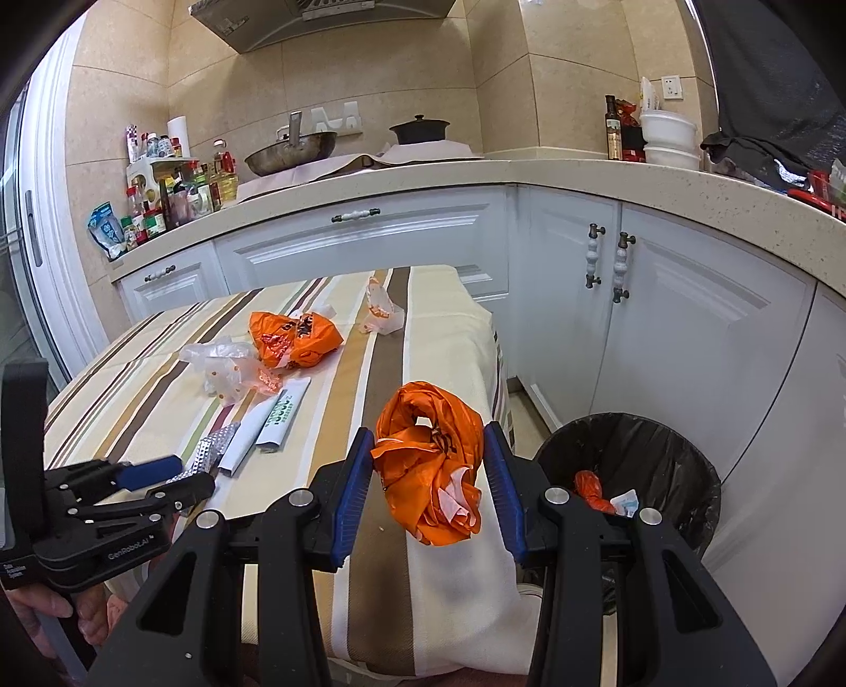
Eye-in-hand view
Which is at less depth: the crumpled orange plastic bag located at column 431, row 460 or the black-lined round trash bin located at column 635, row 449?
The crumpled orange plastic bag
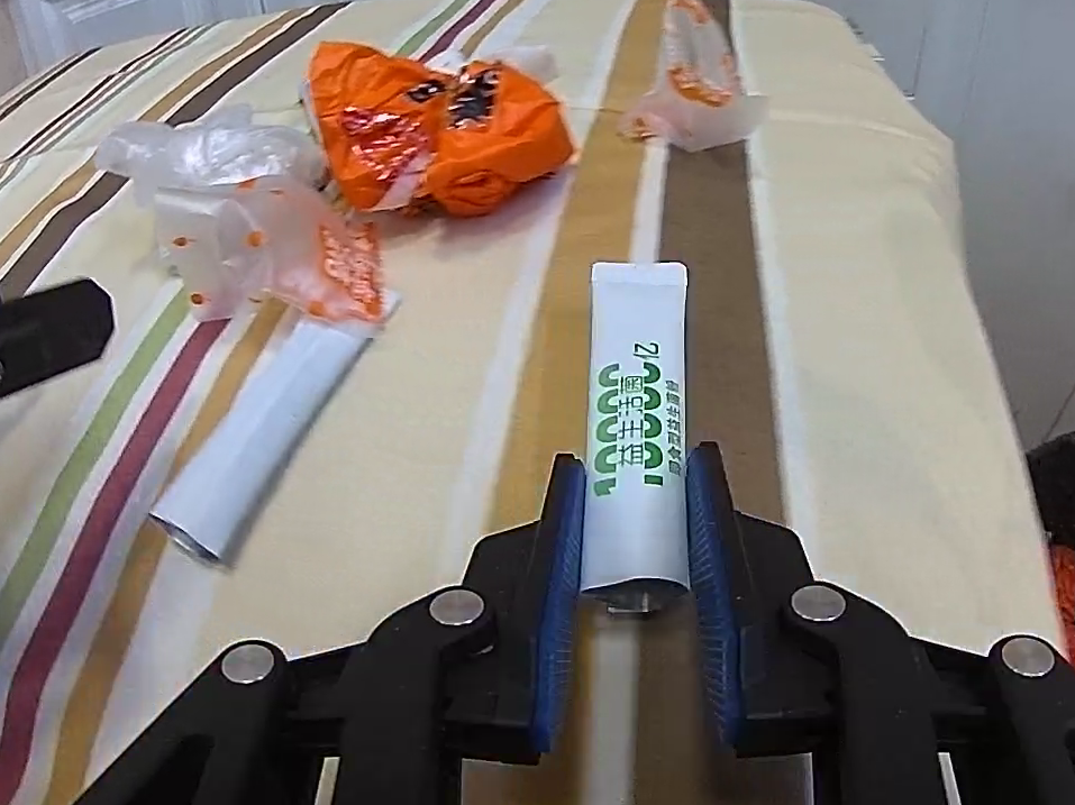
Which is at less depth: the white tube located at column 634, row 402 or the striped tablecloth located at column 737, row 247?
The white tube
